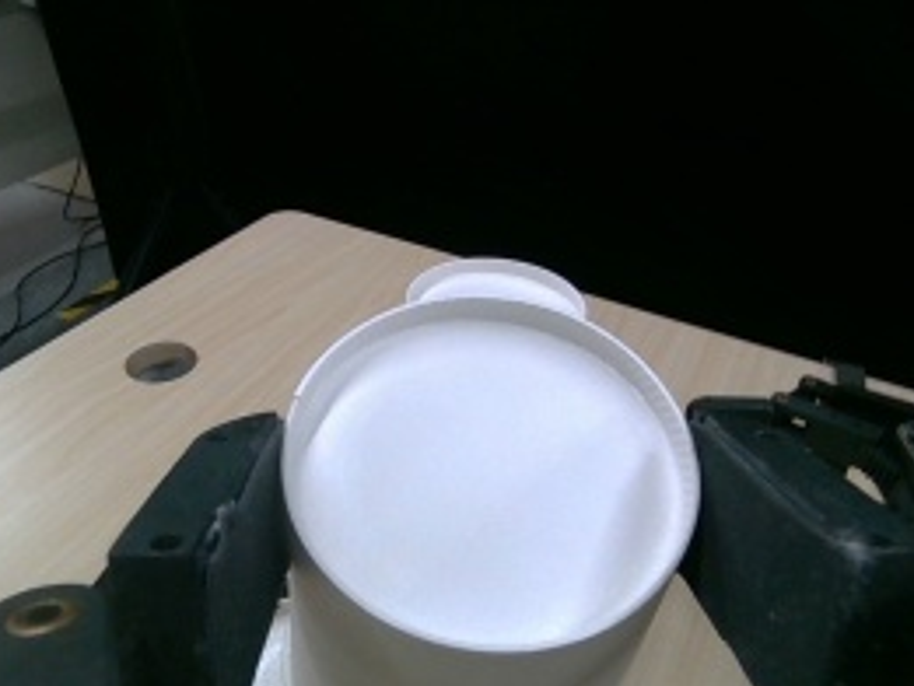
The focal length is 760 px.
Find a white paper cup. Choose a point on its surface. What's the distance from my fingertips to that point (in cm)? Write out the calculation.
Where the fingertips would meet: at (479, 471), depth ≈ 11.4 cm
White paper cup: at (492, 460), depth ≈ 9.5 cm
Forward = object depth - fingertip depth = 9.5 - 11.4 = -1.9 cm
Right of the fingertips ≈ 0.0 cm
Down from the fingertips ≈ -0.3 cm
Straight-line distance = √(forward² + right² + down²) = √((-1.9)² + 0.0² + (-0.3)²) = 1.9 cm
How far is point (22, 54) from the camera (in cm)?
160.8
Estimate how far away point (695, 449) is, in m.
0.097
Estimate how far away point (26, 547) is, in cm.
40.0
